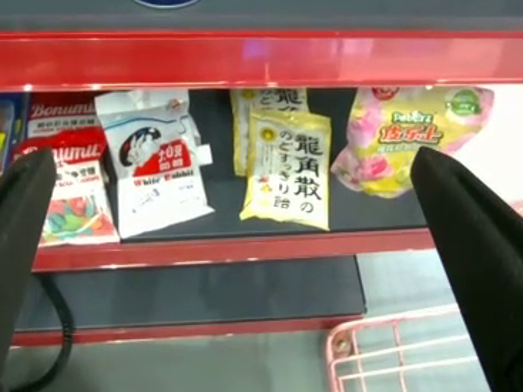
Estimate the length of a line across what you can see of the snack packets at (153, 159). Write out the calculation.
Actual size ~ 14.5 cm
Endpoints: (115, 166), (209, 149)
Size in pixels = sqrt((209 - 115)**2 + (166 - 149)**2) = 96 px
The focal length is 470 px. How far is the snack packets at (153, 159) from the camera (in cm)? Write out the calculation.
Depth = focal length * actual size / size in pixels = 470 * 14.5 / 96 = 71.0 cm
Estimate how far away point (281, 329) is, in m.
1.078
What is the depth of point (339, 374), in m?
1.025
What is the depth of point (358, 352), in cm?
104.1
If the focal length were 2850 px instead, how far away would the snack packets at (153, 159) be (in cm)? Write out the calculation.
Depth = focal length * actual size / size in pixels = 2850 * 14.5 / 96 = 430.5 cm
